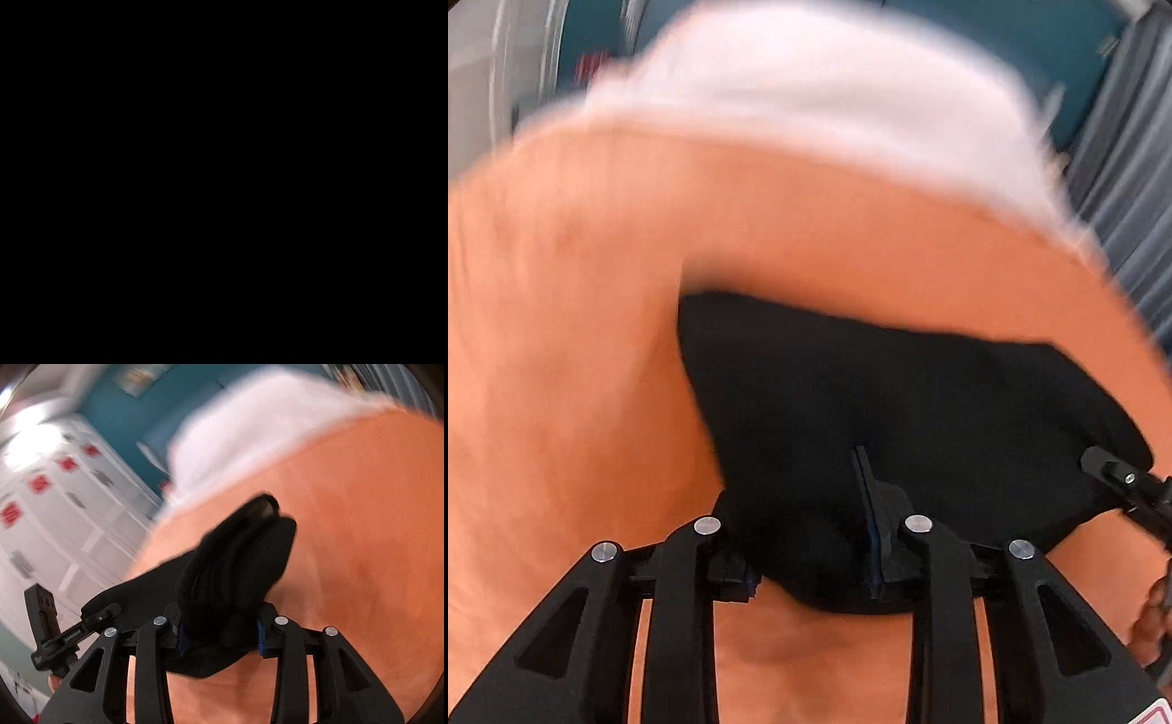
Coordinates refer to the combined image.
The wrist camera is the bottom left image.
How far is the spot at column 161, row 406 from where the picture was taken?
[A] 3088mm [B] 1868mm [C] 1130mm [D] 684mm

C

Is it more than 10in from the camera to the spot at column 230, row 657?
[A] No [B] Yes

A

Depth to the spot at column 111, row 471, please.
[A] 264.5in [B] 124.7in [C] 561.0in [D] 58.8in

D

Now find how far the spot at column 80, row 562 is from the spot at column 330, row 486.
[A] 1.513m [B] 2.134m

A

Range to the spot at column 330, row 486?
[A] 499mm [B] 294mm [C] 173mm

B

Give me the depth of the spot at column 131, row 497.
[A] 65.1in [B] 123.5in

A

